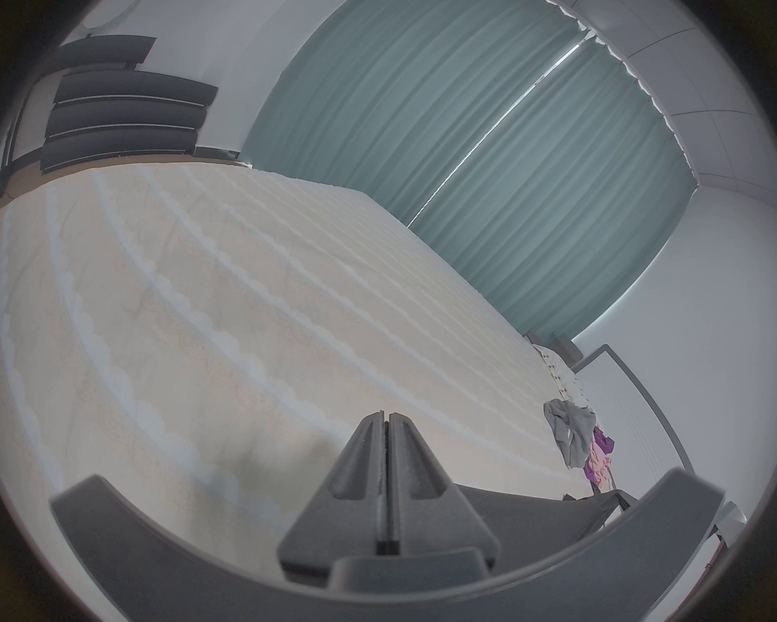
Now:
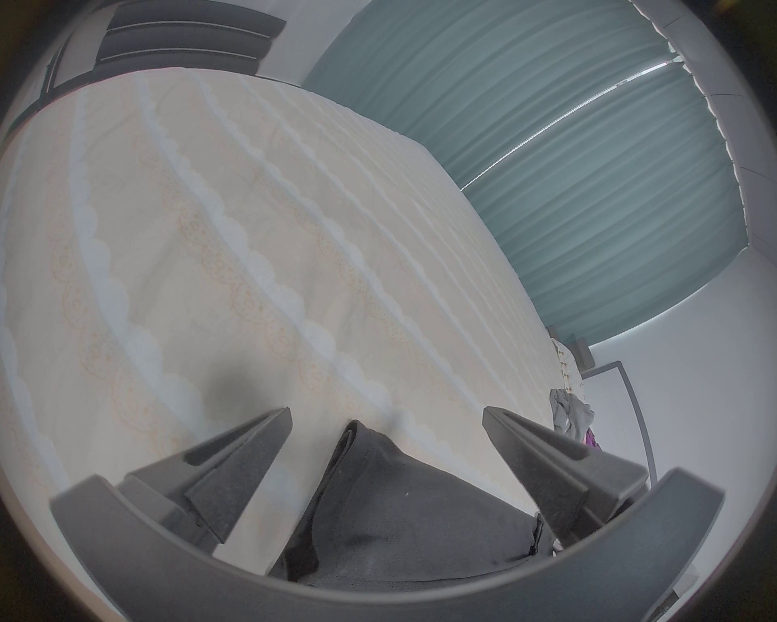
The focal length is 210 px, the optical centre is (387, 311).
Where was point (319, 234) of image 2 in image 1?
[210, 356]
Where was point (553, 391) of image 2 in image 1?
[546, 406]
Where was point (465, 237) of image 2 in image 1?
[411, 281]
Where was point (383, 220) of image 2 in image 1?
[297, 305]
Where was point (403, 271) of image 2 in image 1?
[324, 363]
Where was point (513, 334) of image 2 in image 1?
[485, 369]
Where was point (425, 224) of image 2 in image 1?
[357, 287]
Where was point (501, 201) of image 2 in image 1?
[449, 227]
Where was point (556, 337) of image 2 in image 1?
[538, 342]
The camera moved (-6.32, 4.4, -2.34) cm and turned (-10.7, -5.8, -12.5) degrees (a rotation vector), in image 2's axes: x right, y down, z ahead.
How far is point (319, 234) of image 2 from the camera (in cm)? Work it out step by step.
In image 1: (210, 356)
Lens distortion: too large to triangulate
Estimated depth ≈ 16.2 cm
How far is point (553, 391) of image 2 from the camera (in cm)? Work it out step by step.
In image 1: (546, 406)
Lens distortion: too large to triangulate
Estimated depth ≈ 56.2 cm
